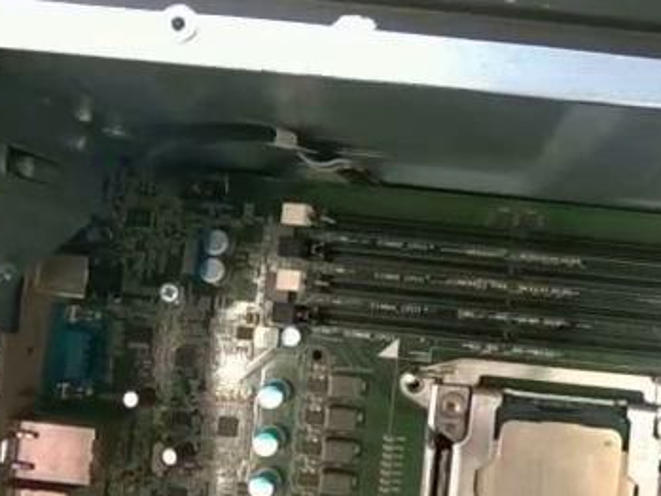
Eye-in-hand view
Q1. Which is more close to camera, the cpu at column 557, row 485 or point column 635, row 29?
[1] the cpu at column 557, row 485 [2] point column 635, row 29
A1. [2] point column 635, row 29

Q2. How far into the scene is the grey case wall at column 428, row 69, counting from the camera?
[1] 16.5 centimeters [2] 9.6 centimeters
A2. [2] 9.6 centimeters

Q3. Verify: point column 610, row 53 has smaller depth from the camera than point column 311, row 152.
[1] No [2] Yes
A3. [2] Yes

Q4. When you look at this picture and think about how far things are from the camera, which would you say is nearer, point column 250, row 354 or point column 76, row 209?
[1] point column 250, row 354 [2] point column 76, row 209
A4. [2] point column 76, row 209

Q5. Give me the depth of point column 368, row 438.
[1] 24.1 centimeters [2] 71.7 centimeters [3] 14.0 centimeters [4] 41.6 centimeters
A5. [1] 24.1 centimeters

